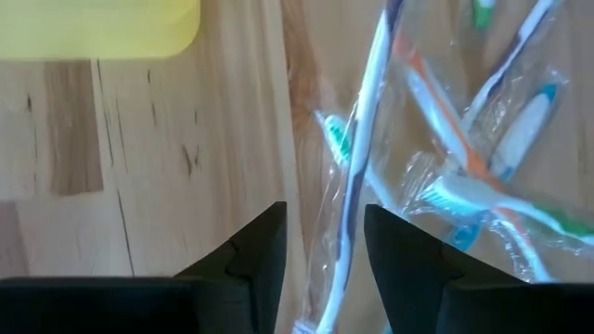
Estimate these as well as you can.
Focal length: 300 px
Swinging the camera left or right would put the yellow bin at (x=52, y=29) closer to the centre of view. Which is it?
left
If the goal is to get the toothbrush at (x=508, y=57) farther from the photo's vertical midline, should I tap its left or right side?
left
